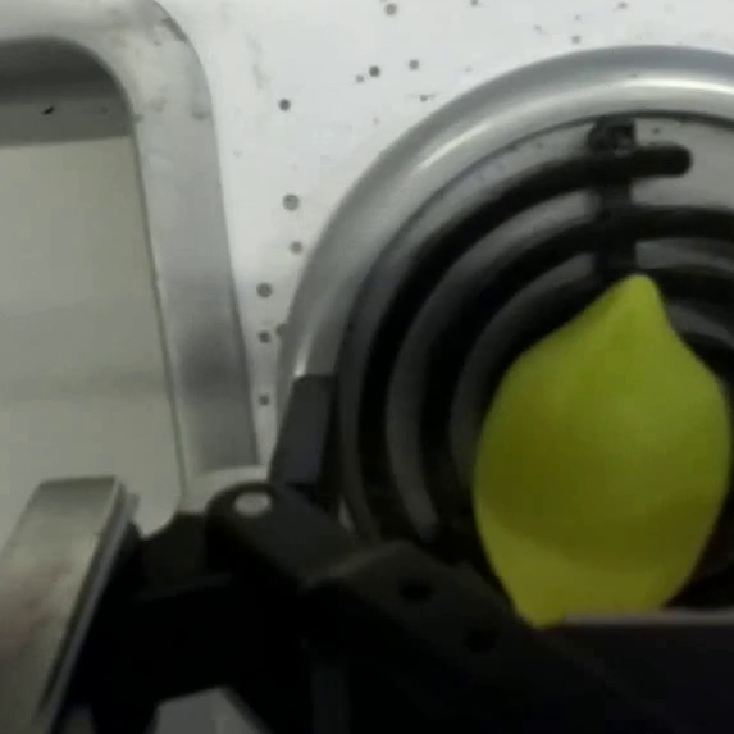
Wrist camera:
Does the lemon at (602,455) have a width below 3 in? (yes/no)
Yes

If we moved the lemon at (602,455) instead of the camera, which way sideways would it need to go to be horizontally centred in the photo?
Left

